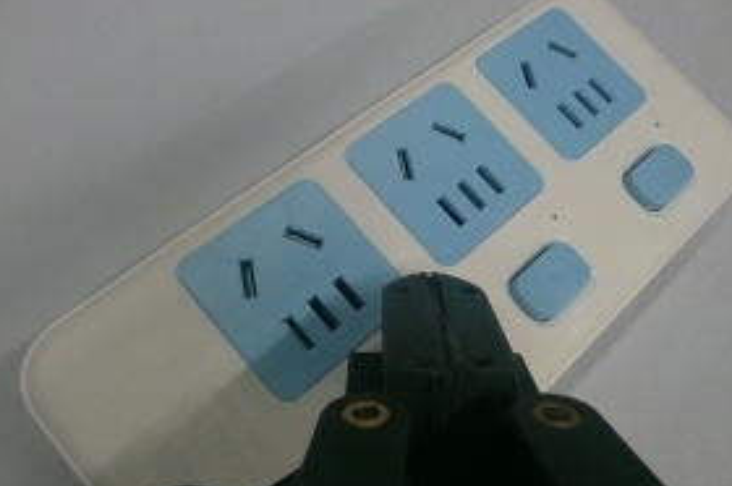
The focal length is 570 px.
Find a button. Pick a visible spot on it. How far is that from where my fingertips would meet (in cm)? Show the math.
Where the fingertips would meet: pixel (425, 325), depth ~ 11.4 cm
Button: pixel (550, 280), depth ~ 12.3 cm
Ahead = object depth - fingertip depth = 12.3 - 11.4 = 0.9 cm
Right of the fingertips ~ 2.8 cm
Down from the fingertips ~ -0.9 cm
Straight-line distance = sqrt(ahead**2 + right**2 + down**2) = sqrt(0.9**2 + 2.8**2 + (-0.9)**2) = 3.1 cm
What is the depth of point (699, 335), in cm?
16.1
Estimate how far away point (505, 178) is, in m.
0.129
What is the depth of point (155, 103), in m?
0.153
